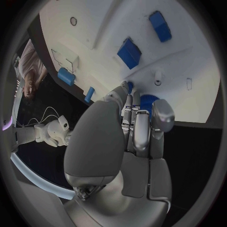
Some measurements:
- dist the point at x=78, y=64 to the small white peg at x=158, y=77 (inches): 6.6
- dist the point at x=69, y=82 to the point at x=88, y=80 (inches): 3.2
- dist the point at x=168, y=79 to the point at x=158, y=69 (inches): 0.8
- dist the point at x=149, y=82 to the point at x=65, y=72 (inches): 9.2
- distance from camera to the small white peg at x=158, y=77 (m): 0.065
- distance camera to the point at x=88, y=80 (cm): 15.2
